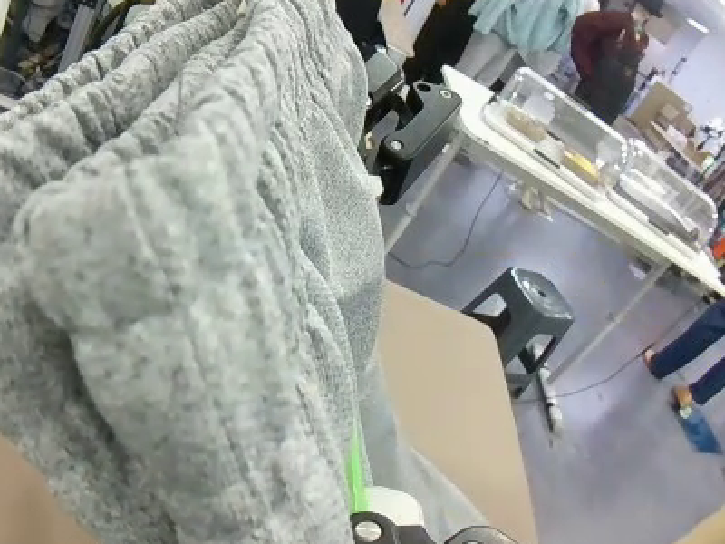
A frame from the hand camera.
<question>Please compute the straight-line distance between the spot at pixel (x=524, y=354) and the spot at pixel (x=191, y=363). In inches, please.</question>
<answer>99.9 in.</answer>
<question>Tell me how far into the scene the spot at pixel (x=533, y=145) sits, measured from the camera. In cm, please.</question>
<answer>192.6 cm.</answer>
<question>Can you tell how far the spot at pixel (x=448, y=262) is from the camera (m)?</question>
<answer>3.026 m.</answer>
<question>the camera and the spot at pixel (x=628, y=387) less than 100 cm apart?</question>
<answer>No.</answer>
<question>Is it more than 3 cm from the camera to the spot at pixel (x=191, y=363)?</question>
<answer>Yes.</answer>
